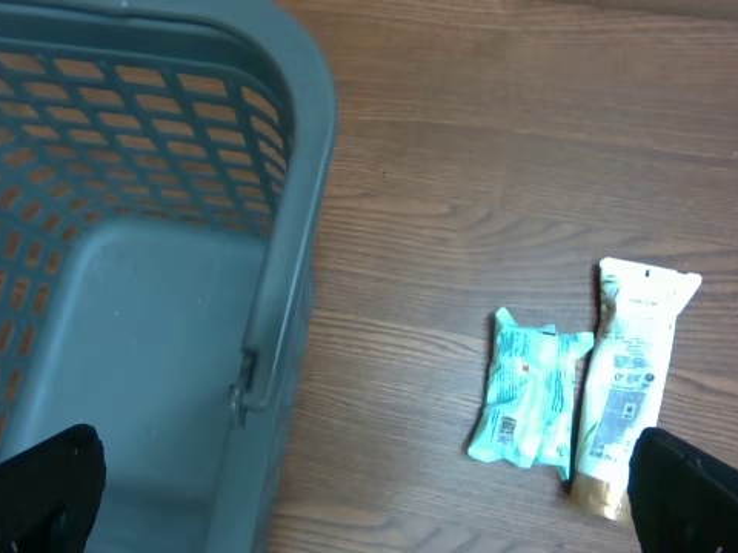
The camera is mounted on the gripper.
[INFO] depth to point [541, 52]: 524 mm
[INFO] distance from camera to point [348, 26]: 542 mm
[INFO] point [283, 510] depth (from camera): 419 mm
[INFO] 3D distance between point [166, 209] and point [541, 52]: 409 mm
